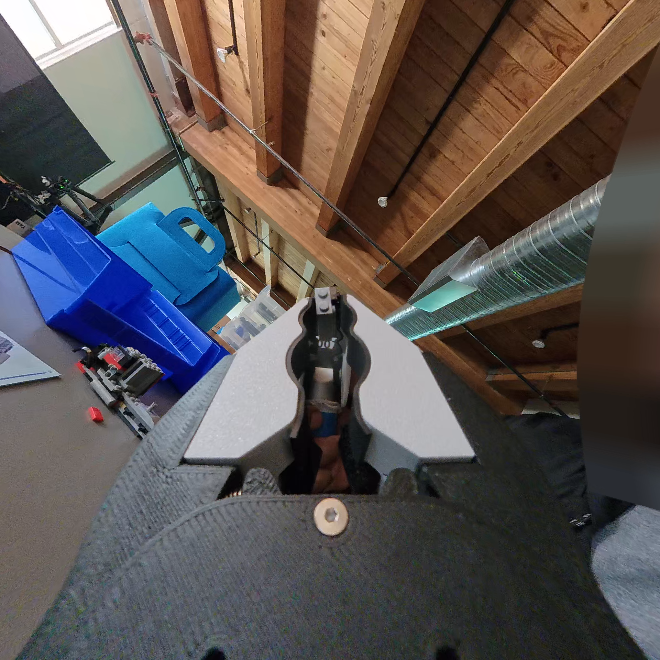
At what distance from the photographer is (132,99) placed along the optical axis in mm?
3677

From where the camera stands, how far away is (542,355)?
137.63 inches

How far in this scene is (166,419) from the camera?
0.073m

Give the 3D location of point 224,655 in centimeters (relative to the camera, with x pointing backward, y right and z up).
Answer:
(-4.0, -1.5, -4.6)

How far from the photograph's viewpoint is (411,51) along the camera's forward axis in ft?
6.863

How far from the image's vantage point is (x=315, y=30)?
2445mm

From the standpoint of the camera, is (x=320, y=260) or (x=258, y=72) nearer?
(x=258, y=72)

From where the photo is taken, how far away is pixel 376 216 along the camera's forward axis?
367.6 cm

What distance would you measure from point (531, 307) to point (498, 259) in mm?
1210

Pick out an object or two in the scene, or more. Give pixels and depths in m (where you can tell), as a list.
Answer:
- table [53,464]: 0.165 m
- blue bin [103,296]
- half-built lego truck [119,376]: 0.286 m
- light blue case [167,250]: 0.726 m
- loose red brick [95,414]: 0.234 m

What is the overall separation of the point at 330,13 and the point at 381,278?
9.127 feet

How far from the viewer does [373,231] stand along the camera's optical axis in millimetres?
3933

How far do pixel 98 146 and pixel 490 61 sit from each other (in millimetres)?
4510

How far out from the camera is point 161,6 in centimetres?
312.2

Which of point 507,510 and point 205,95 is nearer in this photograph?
point 507,510

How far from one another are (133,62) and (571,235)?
16.533 feet

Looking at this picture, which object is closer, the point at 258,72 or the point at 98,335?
the point at 98,335

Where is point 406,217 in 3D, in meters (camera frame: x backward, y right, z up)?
(-3.357, 0.927, 1.360)
